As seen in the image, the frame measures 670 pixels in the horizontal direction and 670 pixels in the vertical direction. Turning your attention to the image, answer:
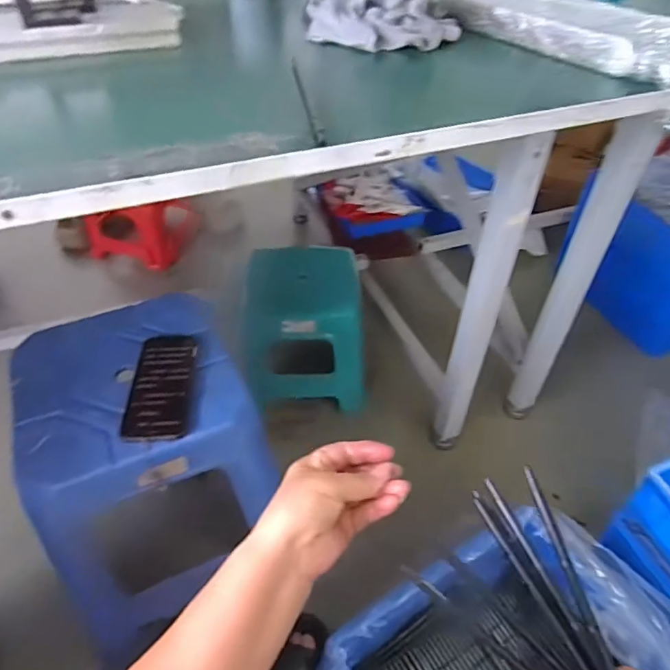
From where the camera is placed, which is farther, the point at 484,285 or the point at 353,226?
the point at 353,226

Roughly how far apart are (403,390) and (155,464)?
2.202ft

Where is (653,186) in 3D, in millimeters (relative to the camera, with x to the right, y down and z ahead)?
(829, -386, 1325)

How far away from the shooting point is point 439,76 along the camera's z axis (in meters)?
0.650

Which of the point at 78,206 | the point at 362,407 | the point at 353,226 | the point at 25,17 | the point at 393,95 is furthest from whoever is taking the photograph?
the point at 353,226

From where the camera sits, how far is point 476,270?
0.795 metres

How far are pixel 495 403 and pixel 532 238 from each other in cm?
74.2

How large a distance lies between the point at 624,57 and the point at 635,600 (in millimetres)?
715

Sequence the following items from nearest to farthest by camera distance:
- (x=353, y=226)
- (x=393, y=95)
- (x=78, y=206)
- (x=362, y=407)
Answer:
(x=78, y=206) < (x=393, y=95) < (x=362, y=407) < (x=353, y=226)

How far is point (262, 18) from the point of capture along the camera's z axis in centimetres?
88.8

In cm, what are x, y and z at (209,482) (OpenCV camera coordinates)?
(-25.5, 30.1, 103.9)

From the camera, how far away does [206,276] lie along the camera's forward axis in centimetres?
172.5

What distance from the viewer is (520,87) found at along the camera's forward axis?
60.5 centimetres

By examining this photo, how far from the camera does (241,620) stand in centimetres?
34.1

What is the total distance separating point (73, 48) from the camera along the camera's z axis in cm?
57.9

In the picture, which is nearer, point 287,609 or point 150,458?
point 287,609

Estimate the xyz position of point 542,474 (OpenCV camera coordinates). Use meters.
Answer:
(0.460, 0.308, 1.130)

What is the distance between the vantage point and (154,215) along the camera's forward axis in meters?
1.458

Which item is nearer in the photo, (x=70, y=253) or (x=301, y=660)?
(x=301, y=660)

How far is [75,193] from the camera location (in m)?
0.357

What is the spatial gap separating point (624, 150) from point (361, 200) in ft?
2.459

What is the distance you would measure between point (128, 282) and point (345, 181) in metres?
0.768

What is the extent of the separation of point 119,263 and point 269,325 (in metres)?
0.829
